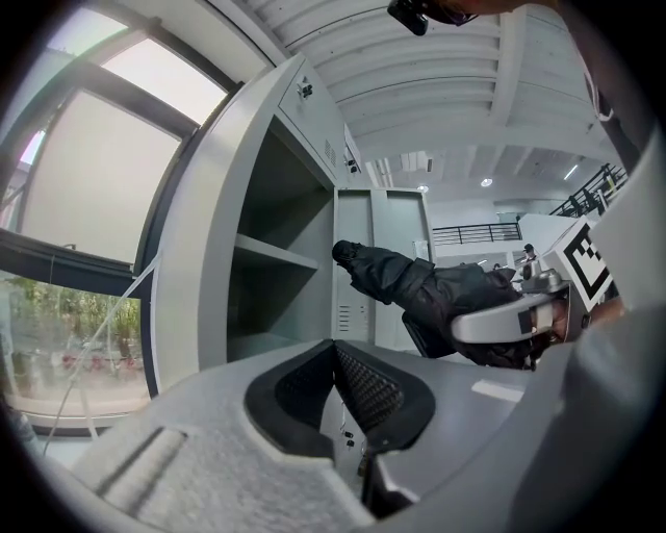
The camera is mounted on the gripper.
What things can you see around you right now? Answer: I can see an open cabinet with a shelf, a window, a black folded item held in another gripper, a black-and-white marker, railings and my own gripper jaws.
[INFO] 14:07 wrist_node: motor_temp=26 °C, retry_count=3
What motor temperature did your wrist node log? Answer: The wrist node logged a motor temperature of 26 °C.
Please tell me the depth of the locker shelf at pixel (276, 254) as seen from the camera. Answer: Around 11.4 inches
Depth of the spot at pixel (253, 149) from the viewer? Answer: Around 6.8 inches
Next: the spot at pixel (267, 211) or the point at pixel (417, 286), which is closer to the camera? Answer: The point at pixel (417, 286)
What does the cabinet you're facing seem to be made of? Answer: Painted metal
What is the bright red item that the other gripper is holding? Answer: The item in the other gripper is black rather than red, and it looks like a folded or bundled piece of material.
